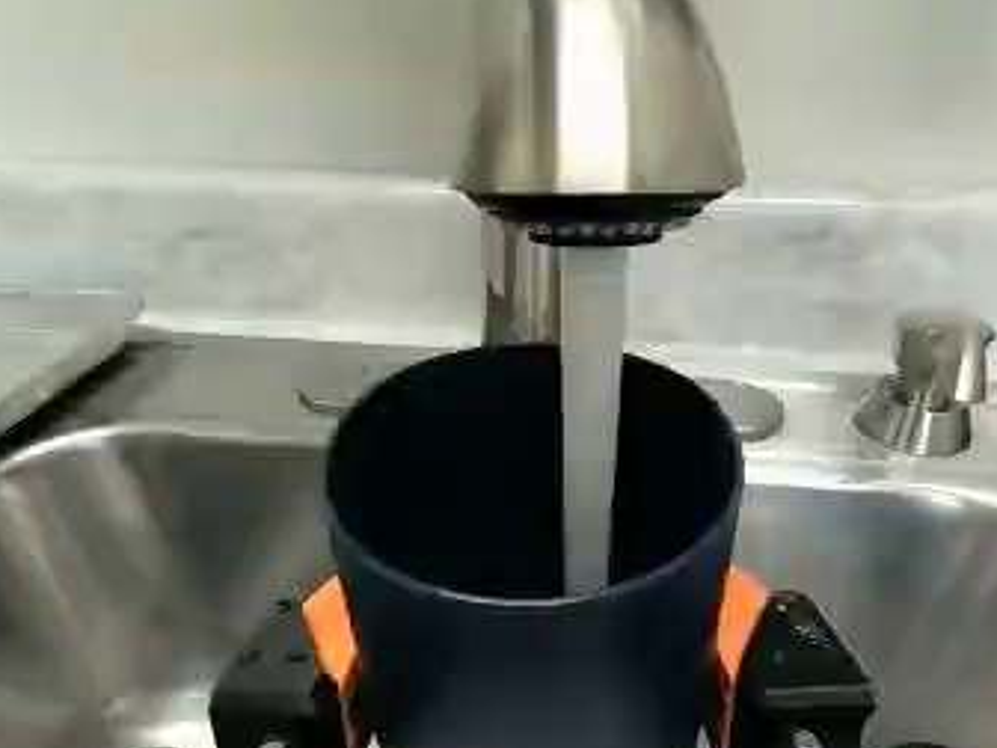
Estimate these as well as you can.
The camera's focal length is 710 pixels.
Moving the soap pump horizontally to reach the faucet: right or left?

Left

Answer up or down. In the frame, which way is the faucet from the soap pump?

Up

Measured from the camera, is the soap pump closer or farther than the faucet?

Farther

